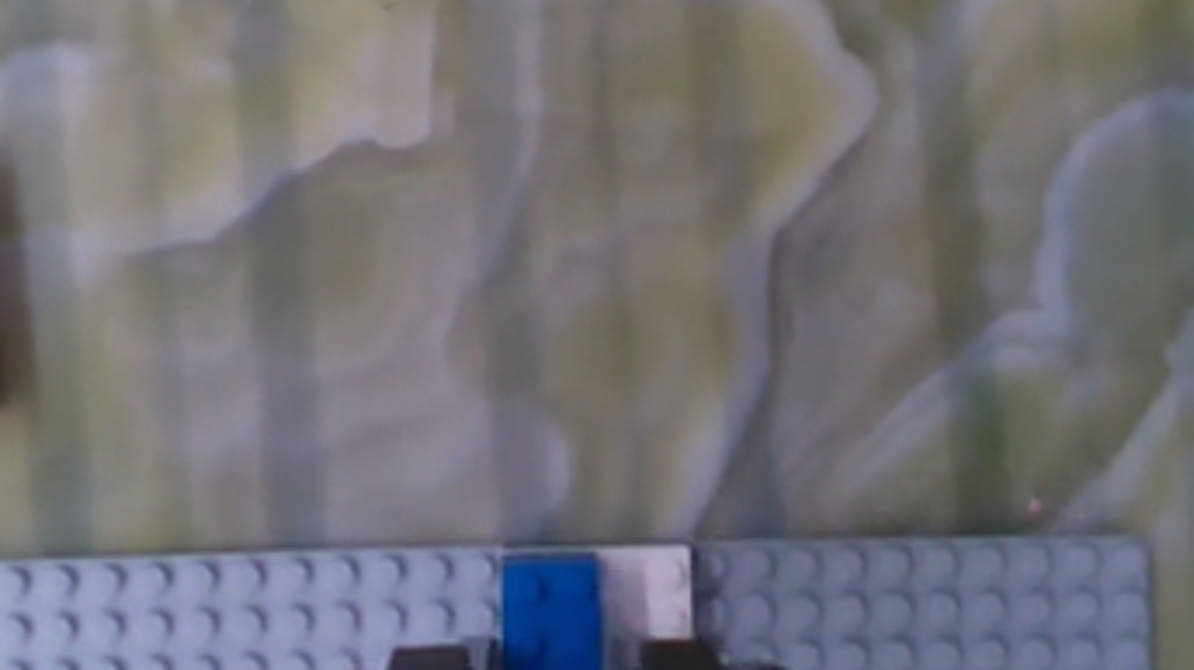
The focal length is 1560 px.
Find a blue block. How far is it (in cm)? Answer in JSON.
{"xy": [553, 609], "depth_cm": 25.8}
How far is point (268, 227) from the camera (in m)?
0.274
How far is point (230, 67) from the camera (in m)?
0.275
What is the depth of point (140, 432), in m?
0.273
